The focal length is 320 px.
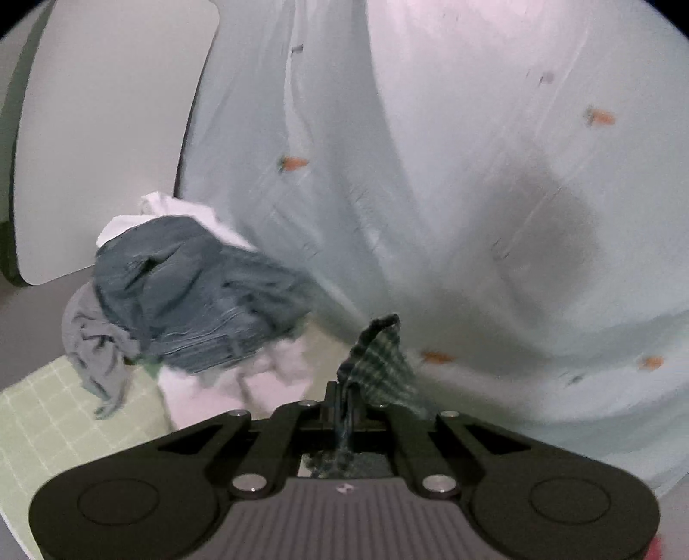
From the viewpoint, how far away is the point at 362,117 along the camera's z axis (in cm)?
48.8

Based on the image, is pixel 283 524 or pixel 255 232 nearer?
pixel 283 524

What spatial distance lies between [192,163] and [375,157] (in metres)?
0.408

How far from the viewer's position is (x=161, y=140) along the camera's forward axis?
505 millimetres

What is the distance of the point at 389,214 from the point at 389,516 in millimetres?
524

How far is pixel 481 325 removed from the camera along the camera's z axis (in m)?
0.536

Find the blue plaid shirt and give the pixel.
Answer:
(379,359)

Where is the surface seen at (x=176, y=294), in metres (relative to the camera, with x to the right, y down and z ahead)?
(-0.261, -0.028, 0.449)

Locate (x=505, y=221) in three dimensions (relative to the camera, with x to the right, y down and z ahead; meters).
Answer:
(0.263, -0.150, 0.470)

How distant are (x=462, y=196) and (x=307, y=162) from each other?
0.293m

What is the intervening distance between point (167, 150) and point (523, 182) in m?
0.679

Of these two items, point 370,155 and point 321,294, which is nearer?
point 370,155

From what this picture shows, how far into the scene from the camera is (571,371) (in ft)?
1.639

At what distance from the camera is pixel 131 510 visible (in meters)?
0.043

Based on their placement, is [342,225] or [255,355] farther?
[342,225]

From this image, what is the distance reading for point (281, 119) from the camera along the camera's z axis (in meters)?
0.550

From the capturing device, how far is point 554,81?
34.9 cm

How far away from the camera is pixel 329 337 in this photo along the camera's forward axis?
668mm
